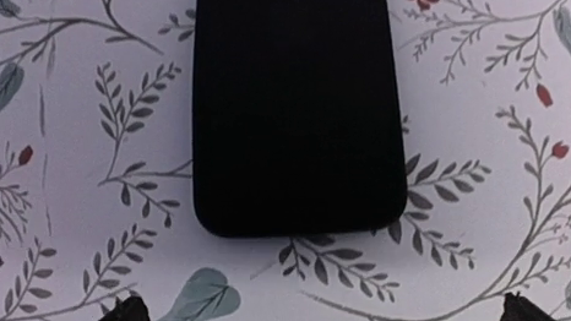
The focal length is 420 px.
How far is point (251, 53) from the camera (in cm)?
14.5
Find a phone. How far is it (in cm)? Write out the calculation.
Location: (299, 156)
Edge pixels: (195, 59), (393, 54)
Size in pixels = √((393 − 195)² + (59 − 54)²) = 198 px
Physical size ≈ 7.1 cm
Depth = focal length × physical size ÷ size in pixels = 420 × 7.1 ÷ 198 = 15.1 cm
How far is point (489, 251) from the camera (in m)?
0.14
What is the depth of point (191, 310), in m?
0.13
